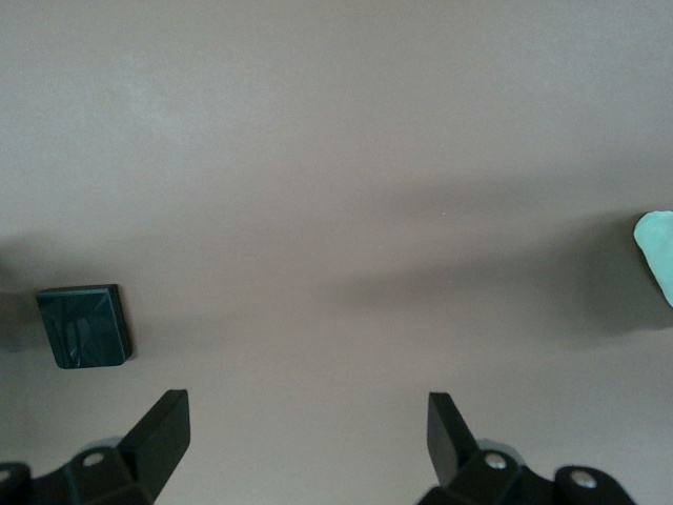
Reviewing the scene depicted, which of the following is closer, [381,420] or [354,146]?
[354,146]

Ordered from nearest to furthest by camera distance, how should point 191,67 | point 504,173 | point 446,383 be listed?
point 191,67 → point 504,173 → point 446,383

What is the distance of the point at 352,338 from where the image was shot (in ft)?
1.393

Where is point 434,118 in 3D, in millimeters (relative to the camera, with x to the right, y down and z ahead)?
(86, -123, 367)

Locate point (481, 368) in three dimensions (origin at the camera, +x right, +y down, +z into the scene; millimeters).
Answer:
(153, 123, 436)

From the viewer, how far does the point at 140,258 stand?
0.399 m

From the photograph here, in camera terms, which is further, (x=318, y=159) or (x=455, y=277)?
(x=455, y=277)

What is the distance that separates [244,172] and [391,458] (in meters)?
0.356

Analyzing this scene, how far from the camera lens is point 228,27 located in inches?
13.62

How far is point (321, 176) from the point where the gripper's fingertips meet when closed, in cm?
25.4

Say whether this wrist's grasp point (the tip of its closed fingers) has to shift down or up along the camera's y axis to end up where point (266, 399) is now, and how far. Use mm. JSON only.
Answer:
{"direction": "down", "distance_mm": 99}

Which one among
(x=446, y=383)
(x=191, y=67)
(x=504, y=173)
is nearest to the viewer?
(x=191, y=67)

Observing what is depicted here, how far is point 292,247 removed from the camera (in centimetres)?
39.8

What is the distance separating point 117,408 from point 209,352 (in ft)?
0.422

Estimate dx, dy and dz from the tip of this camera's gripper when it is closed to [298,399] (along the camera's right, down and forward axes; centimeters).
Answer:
(-3.4, 9.9, 28.0)

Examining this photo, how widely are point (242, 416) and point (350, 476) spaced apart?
0.147m

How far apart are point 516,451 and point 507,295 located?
19.7 cm

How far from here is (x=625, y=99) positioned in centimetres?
36.4

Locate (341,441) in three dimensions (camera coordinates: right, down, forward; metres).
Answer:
(0.002, 0.212, 0.459)

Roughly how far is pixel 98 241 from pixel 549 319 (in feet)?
1.514

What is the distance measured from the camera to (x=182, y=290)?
1.342ft

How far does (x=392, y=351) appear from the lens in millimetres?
429

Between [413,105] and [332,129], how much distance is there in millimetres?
76

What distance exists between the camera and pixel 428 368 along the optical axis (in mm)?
435

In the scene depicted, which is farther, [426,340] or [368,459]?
[368,459]

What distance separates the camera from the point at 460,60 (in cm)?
35.4

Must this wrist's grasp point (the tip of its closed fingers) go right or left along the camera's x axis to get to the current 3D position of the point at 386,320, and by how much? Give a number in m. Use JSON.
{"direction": "right", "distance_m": 0.060}
